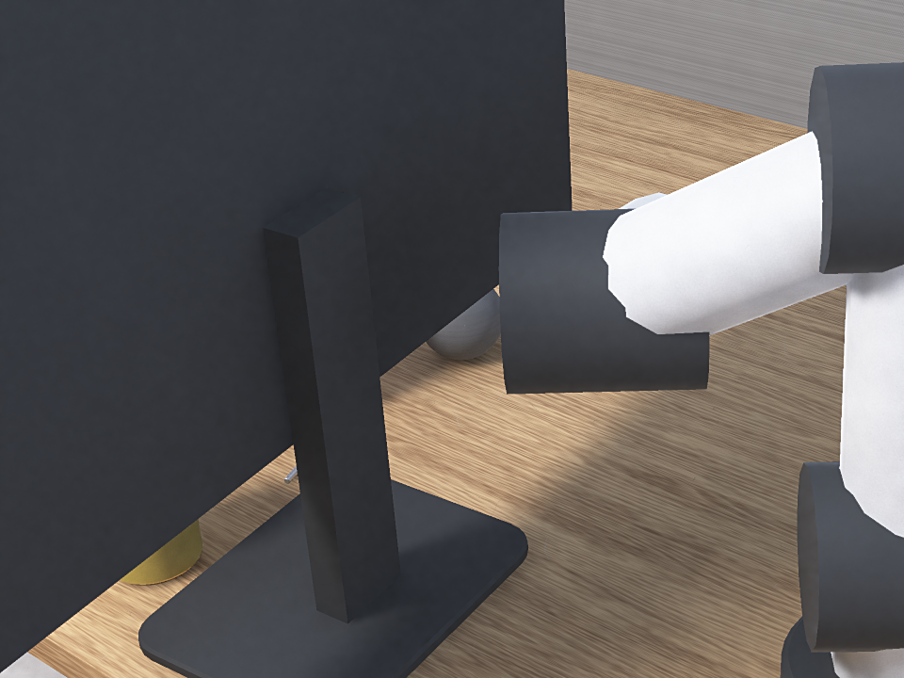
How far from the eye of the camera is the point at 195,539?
3.772 feet

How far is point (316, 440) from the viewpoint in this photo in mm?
1015

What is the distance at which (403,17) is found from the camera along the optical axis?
1015 millimetres

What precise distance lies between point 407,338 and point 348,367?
0.322 ft

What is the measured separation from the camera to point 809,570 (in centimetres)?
94.3

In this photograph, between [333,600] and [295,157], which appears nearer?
[295,157]

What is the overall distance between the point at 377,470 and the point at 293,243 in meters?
0.18

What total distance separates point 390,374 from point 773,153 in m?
0.52

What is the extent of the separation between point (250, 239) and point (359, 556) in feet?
0.75

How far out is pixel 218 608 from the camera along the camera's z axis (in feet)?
3.62

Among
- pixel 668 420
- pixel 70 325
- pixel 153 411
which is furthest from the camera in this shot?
pixel 668 420

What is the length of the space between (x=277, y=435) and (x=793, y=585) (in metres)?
0.34

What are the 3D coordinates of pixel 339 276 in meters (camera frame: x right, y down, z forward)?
(-0.063, -0.035, 0.982)

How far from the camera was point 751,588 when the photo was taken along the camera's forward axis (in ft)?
3.61

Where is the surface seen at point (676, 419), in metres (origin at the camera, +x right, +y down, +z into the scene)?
(0.162, 0.058, 1.266)

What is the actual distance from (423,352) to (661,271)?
0.48 metres

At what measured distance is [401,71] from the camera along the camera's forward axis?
3.369ft

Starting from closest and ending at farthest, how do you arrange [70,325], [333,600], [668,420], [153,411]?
[70,325] < [153,411] < [333,600] < [668,420]

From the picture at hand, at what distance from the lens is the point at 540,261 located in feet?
3.06

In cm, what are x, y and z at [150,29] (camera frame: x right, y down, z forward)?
(-14.6, -15.0, 84.9)

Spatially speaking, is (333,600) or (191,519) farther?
(333,600)

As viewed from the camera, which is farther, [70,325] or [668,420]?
[668,420]

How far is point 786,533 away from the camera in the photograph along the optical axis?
1.14 meters
